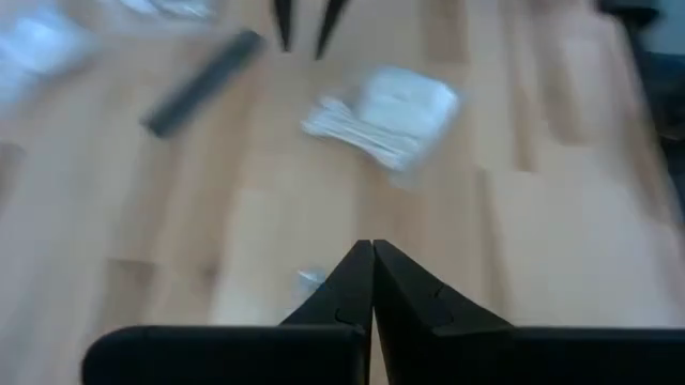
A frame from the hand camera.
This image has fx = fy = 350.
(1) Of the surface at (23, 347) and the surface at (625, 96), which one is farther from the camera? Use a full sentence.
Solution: Comparing how far the surface at (625, 96) and the surface at (23, 347) are from the camera, the farther is the surface at (625, 96).
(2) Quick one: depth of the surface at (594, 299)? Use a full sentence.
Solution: The surface at (594, 299) appears at a camera distance of 0.228 metres.
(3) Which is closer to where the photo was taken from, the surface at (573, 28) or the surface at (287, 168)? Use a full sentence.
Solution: Between the surface at (573, 28) and the surface at (287, 168), the lens is nearest to the surface at (287, 168).
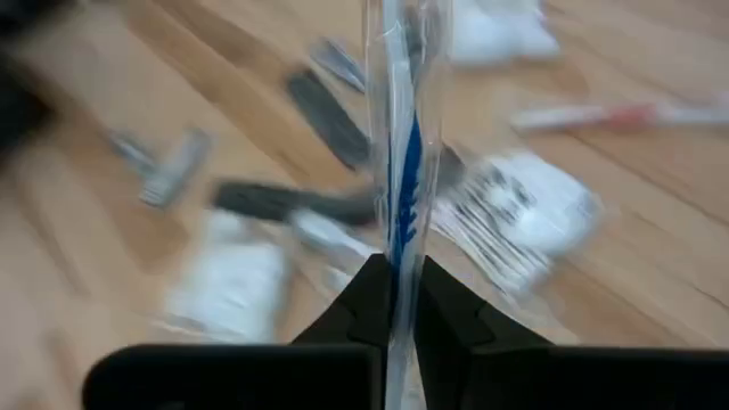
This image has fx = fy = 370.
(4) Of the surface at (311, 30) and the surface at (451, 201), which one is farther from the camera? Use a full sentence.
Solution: Comparing how far the surface at (451, 201) and the surface at (311, 30) are from the camera, the farther is the surface at (311, 30).
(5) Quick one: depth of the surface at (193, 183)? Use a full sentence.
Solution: The surface at (193, 183) appears at a camera distance of 0.316 metres.
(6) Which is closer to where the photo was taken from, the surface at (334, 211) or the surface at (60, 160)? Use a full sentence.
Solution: Between the surface at (334, 211) and the surface at (60, 160), the lens is nearest to the surface at (334, 211).
